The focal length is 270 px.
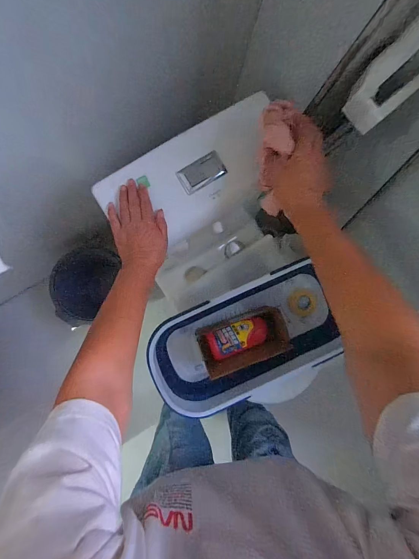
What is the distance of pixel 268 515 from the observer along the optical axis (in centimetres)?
26.1

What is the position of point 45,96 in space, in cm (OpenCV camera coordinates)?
(-28.0, -31.4, 43.6)

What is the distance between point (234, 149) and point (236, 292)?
39.3 cm

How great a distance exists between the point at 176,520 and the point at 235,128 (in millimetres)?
773

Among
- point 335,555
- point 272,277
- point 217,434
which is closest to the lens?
point 335,555

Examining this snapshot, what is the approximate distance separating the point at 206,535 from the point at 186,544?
0.068ft

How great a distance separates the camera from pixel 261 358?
0.733 m

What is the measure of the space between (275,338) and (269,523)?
0.502 meters

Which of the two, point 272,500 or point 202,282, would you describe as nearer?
point 272,500

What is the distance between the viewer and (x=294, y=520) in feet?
0.822

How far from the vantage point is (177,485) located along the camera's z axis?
12.18 inches

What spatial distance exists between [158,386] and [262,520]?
1.344 feet

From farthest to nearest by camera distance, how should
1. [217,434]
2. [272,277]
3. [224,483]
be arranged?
[217,434]
[272,277]
[224,483]

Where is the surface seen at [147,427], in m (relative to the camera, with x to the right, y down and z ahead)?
(-0.254, 0.599, 1.079)

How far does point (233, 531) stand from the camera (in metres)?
0.249

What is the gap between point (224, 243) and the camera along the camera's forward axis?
0.849 meters

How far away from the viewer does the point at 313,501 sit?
266 millimetres

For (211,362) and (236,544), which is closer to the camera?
(236,544)

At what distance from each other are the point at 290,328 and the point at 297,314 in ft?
0.157

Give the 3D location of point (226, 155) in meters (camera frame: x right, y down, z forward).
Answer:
(0.045, -0.346, 0.743)

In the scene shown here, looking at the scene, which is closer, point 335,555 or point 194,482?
point 335,555

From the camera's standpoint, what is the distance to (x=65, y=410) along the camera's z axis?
0.248 m

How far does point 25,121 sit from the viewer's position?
0.417 m
